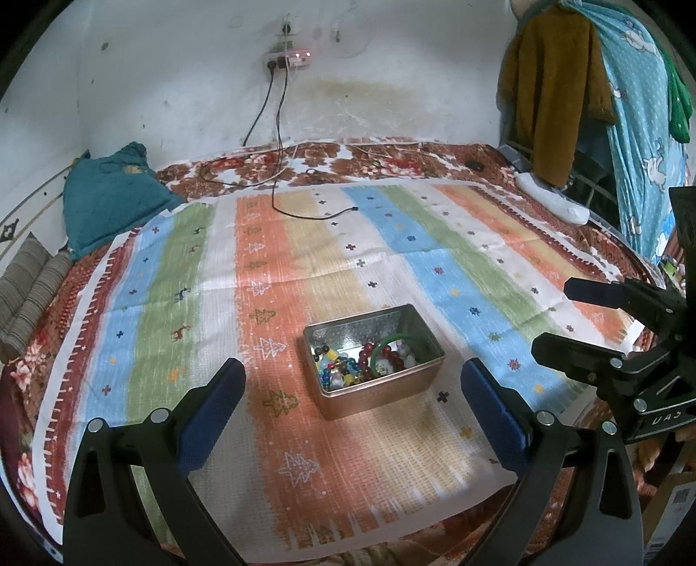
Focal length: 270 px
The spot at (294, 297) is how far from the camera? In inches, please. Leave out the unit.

16.7

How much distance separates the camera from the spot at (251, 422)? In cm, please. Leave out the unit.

25.4

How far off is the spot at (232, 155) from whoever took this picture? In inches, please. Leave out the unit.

35.5

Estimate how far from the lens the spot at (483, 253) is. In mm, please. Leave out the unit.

566

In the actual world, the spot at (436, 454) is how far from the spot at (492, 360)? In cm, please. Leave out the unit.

17.0

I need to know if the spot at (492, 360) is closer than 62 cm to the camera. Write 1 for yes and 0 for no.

1

